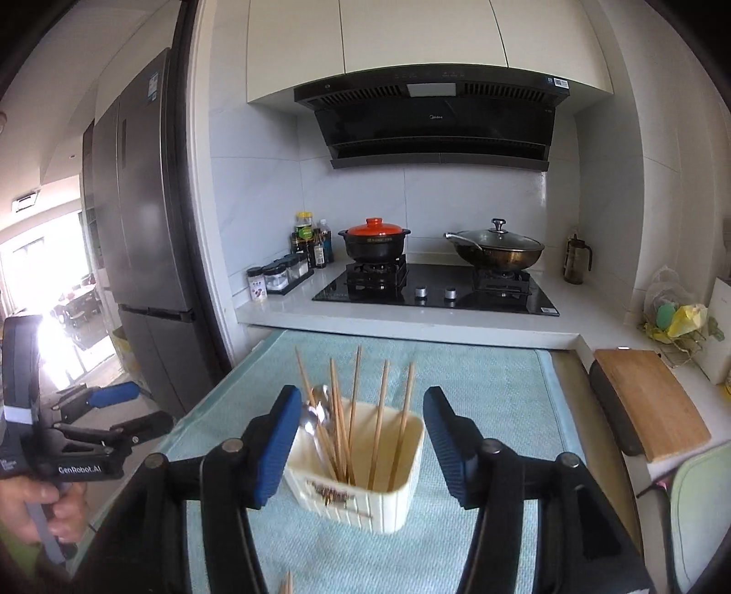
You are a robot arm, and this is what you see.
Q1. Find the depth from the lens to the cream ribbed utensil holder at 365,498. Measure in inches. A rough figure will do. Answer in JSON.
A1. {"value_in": 10}

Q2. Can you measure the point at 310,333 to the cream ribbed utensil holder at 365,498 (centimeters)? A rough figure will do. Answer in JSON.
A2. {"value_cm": 59}

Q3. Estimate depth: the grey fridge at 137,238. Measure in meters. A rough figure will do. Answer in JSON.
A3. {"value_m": 0.85}

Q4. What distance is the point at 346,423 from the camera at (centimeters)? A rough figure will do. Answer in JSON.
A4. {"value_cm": 37}

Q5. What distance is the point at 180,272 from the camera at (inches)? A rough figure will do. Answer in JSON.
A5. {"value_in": 32}

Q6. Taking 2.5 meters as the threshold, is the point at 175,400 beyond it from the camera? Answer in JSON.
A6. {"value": false}

